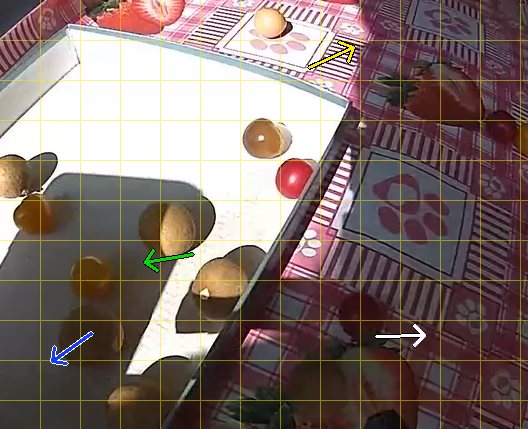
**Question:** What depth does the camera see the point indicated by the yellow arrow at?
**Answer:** 33 centimetres

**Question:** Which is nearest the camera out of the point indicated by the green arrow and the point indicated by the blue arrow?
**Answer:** the point indicated by the blue arrow

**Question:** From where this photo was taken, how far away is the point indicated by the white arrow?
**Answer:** 20 centimetres

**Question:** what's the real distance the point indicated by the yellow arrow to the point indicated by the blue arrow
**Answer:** 30 centimetres

